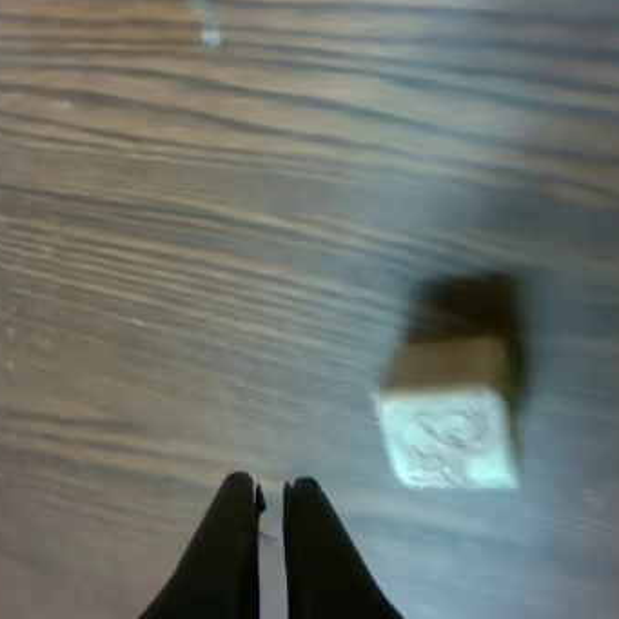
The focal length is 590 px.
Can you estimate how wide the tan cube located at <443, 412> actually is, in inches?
~1.2 inches
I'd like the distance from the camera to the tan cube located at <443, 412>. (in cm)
~14.5 centimetres
